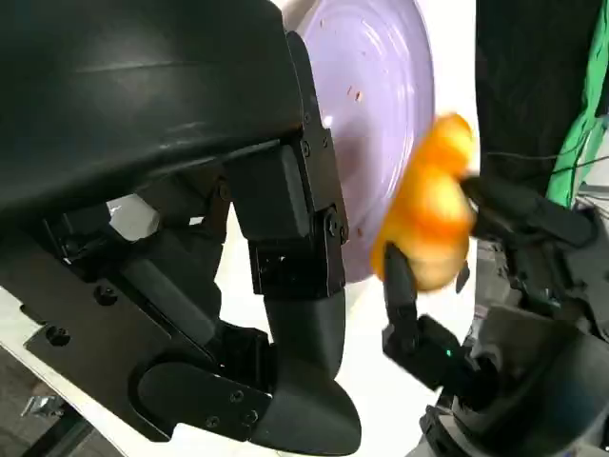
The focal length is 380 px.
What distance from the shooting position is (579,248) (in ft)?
0.542

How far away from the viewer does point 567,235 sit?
6.51 inches

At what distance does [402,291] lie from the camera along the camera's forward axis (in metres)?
0.199

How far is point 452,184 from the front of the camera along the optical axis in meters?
0.184

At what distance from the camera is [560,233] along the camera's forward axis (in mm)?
166

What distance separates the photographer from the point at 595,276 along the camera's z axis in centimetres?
16.4
